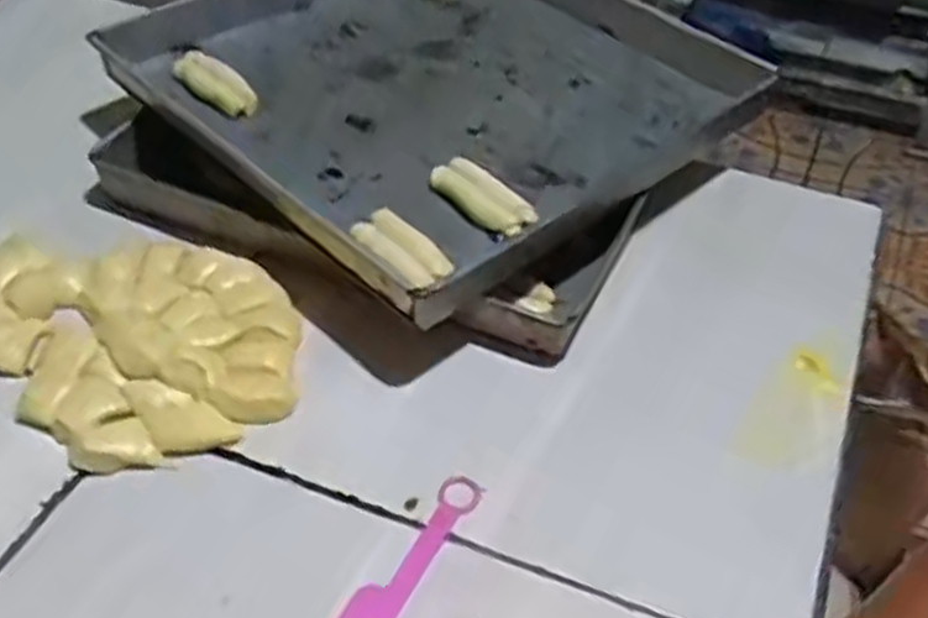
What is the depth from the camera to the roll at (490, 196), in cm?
76.3
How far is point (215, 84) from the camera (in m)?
0.836
